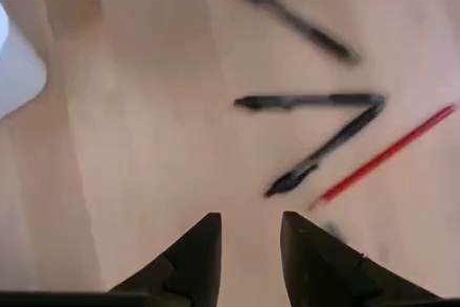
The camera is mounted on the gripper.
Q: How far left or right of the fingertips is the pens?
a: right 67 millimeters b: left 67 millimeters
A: a: right 67 millimeters
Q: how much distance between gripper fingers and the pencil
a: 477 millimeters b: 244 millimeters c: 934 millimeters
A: b: 244 millimeters
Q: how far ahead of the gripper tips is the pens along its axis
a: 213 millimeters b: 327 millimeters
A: a: 213 millimeters
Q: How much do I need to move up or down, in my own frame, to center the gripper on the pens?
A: Up 7 millimeters.
